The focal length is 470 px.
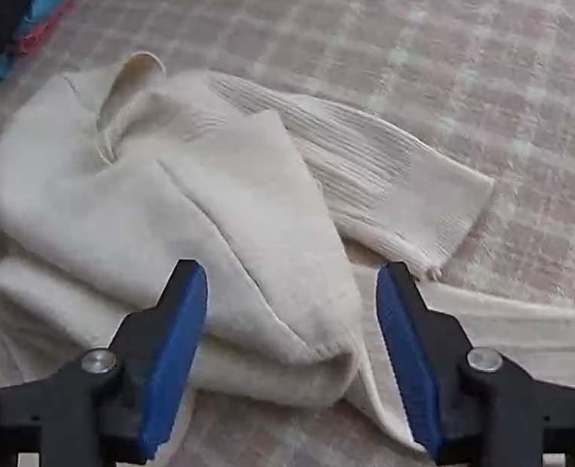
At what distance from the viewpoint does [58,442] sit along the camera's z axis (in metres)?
0.061

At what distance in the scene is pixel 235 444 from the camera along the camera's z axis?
23.5 cm

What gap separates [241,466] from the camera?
22.9 cm

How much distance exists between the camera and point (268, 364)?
20.7 centimetres

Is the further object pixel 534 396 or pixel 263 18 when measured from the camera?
pixel 263 18

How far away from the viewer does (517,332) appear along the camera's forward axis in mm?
209

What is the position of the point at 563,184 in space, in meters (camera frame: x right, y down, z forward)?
(0.151, -0.021, 0.224)

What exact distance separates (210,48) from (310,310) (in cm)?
24.3

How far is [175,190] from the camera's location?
0.696 ft

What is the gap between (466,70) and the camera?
266 mm

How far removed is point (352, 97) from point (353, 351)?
16.4cm

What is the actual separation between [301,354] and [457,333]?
0.108m

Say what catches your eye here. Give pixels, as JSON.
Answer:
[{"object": "cream sweater", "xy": [168, 199]}]

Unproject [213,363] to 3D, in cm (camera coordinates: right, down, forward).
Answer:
(-3.3, 6.1, 21.0)

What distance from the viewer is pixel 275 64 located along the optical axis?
0.317 metres

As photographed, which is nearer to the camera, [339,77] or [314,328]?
[314,328]

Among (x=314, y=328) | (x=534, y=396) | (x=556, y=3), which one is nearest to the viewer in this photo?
(x=534, y=396)

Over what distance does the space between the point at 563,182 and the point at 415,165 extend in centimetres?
8.6
